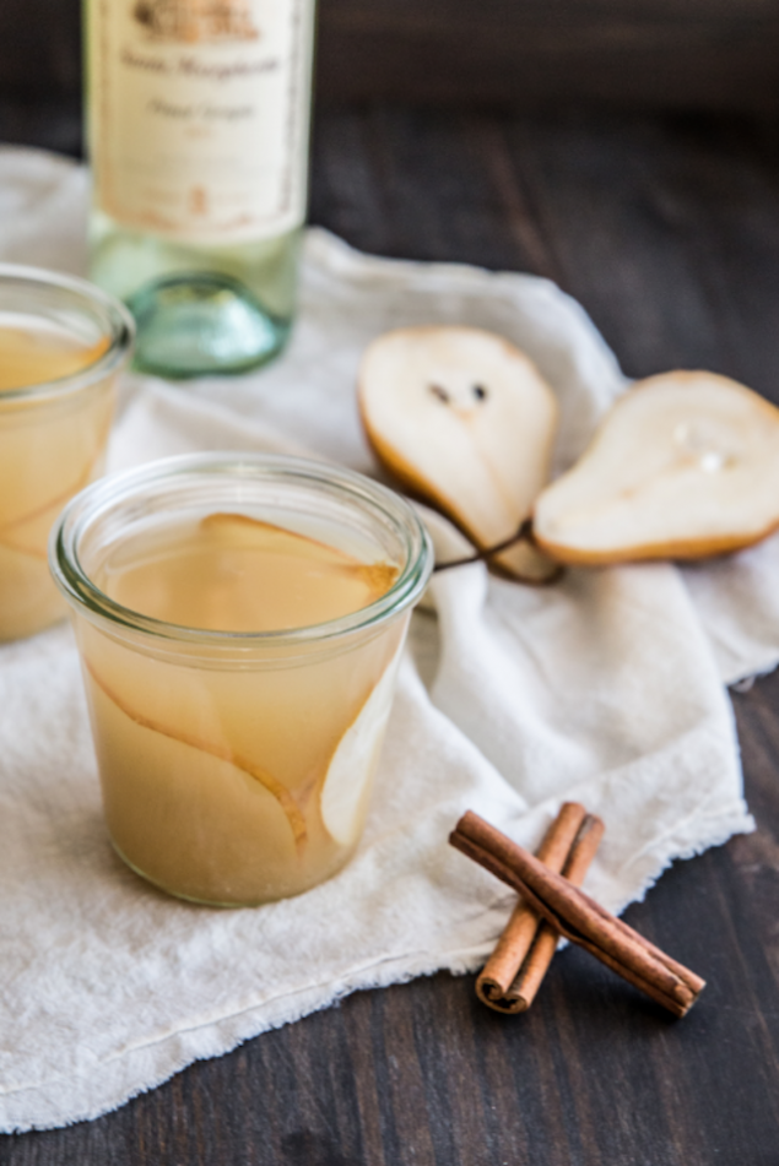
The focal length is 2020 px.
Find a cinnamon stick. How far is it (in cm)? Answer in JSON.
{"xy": [579, 916], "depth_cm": 45.9}
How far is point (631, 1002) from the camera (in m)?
0.45
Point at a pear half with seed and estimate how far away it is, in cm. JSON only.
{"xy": [464, 432], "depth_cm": 62.9}
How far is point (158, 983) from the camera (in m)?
0.45
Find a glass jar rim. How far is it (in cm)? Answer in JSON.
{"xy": [241, 470], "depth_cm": 49.6}
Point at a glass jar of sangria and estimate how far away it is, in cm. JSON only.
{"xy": [238, 663], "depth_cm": 43.3}
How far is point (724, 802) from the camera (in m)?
0.51
